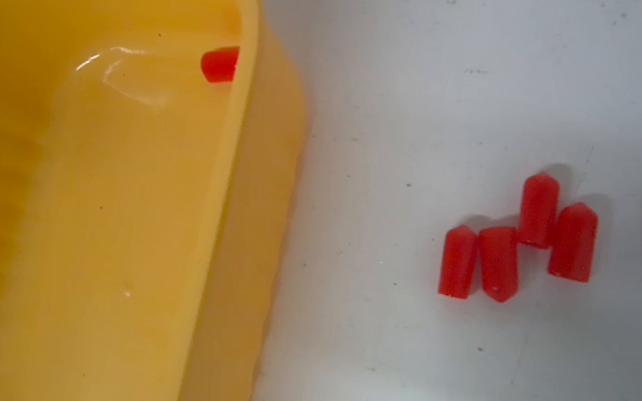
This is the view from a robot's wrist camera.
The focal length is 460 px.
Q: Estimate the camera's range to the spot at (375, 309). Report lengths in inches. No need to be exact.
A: 7 in
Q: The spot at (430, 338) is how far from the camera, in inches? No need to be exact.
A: 6 in
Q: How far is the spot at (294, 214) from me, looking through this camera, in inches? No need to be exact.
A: 8 in
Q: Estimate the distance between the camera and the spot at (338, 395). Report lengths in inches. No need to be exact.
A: 7 in
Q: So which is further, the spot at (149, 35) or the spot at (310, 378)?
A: the spot at (149, 35)
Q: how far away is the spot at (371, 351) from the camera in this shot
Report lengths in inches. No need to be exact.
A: 7 in
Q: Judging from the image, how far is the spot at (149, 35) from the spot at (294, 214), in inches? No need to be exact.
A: 4 in
